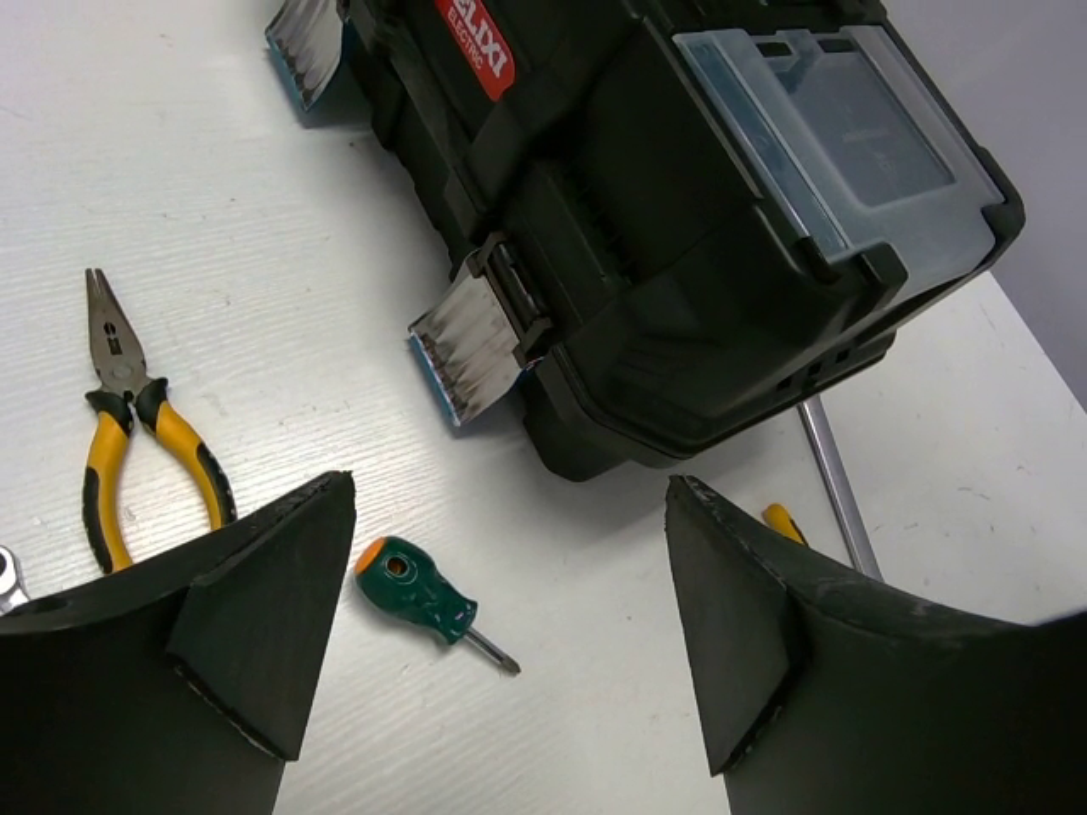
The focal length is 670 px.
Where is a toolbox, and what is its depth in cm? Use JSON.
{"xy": [704, 199], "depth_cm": 23.7}
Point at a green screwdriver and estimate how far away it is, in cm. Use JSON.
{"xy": [398, 576], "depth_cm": 30.2}
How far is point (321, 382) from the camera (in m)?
0.355
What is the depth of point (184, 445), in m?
0.306
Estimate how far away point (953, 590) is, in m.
0.482
